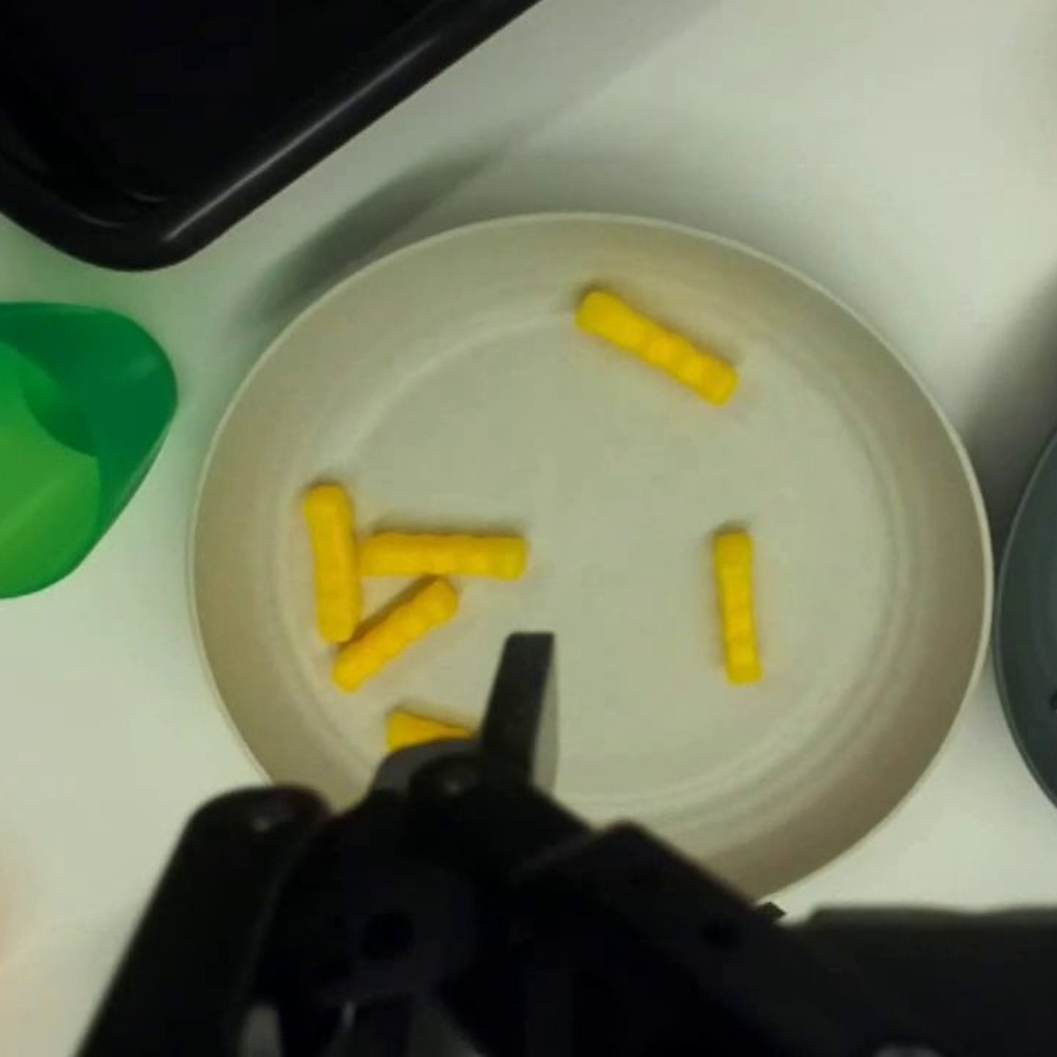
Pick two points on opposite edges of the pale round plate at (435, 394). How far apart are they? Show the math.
Real span ≈ 24.2 cm
Opposite edges: (212, 453), (988, 618)
Span in the image = √((988 - 212)² + (618 - 453)²) = 793 px
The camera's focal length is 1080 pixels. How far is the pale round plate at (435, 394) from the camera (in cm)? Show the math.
Distance from the camera = focal length · real span / span in the image = 1080 · 24.2 / 793 = 33.0 cm
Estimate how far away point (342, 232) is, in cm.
32.8
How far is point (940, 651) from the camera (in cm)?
34.8
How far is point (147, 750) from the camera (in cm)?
40.3
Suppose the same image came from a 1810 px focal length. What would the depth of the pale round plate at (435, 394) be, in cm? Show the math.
Distance from the camera = focal length · real span / span in the image = 1810 · 24.2 / 793 = 55.2 cm
